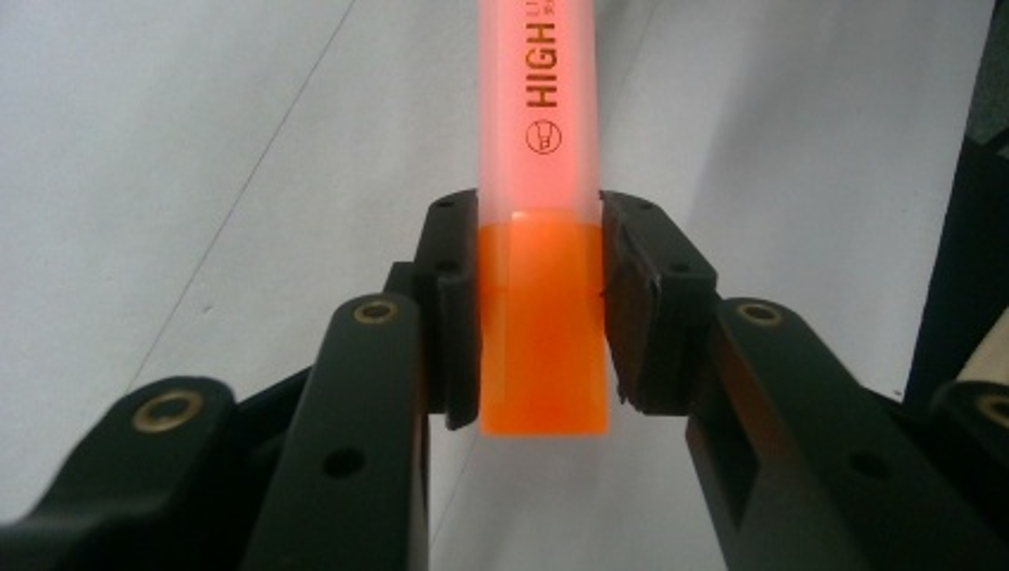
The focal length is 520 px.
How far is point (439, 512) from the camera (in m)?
0.13
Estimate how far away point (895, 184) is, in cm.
16.0
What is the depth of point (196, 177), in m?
0.15
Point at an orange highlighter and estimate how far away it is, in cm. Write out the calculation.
Pixel: (541, 234)
Edges: (480, 218), (597, 216)
Apparent span = sqrt((597 - 480)^2 + (218 - 216)^2) = 117 px
Physical span: about 2.0 cm
Distance = focal length * physical span / apparent span = 520 * 2.0 / 117 = 8.9 cm
